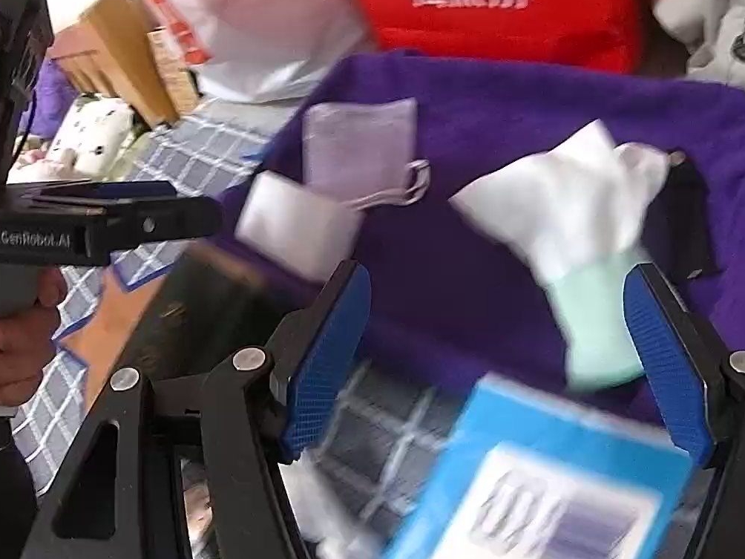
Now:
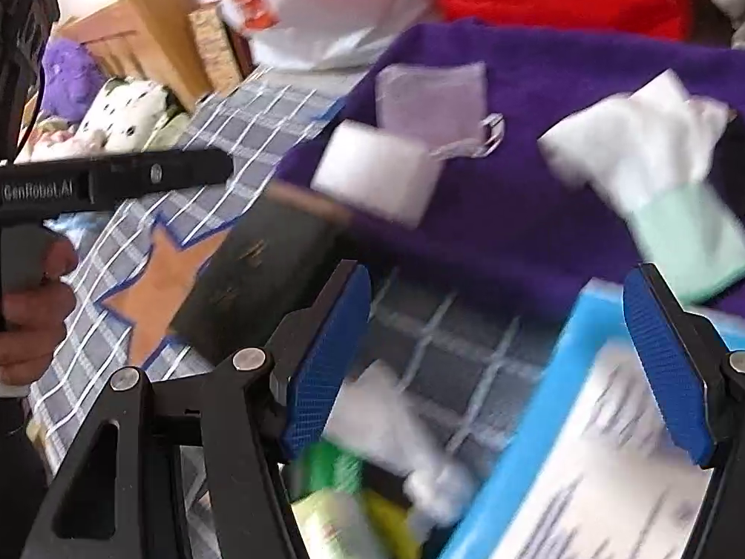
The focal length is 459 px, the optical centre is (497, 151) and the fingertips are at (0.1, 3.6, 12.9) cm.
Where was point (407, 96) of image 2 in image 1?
[337, 135]
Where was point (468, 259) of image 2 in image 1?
[383, 325]
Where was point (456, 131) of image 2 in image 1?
[383, 175]
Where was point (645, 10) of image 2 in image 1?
[585, 40]
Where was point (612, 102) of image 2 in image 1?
[529, 160]
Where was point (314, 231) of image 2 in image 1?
[229, 294]
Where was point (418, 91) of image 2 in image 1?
[348, 130]
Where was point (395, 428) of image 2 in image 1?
[305, 496]
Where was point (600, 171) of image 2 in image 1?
[516, 236]
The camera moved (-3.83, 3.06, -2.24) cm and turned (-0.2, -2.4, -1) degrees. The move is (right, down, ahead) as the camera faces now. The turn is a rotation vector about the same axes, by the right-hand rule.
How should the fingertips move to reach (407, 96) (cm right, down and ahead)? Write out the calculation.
Match in image 1: (337, 135)
Lens distortion: too large to triangulate
Estimated depth ≈ 36.5 cm
Right of the camera = (x - centre x) * depth / focal length = (407 - 497) * 36.5 / 459 = -7.2 cm
Down from the camera = (y - centre y) * depth / focal length = (96 - 151) * 36.5 / 459 = -4.4 cm
From the fingertips = (right, down, depth) - fingertips = (-7.2, -4.4, 36.5) - (0.1, 3.6, 12.9) = (-7.3, -8.0, 23.6) cm
Between the fingers? no
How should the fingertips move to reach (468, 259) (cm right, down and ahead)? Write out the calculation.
Match in image 1: (383, 325)
Lens distortion: too large to triangulate
Estimated depth ≈ 23.1 cm
Right of the camera = (x - centre x) * depth / focal length = (468 - 497) * 23.1 / 459 = -1.5 cm
Down from the camera = (y - centre y) * depth / focal length = (259 - 151) * 23.1 / 459 = 5.4 cm
From the fingertips = (right, down, depth) - fingertips = (-1.5, 5.4, 23.1) - (0.1, 3.6, 12.9) = (-1.6, 1.8, 10.2) cm
Between the fingers? no
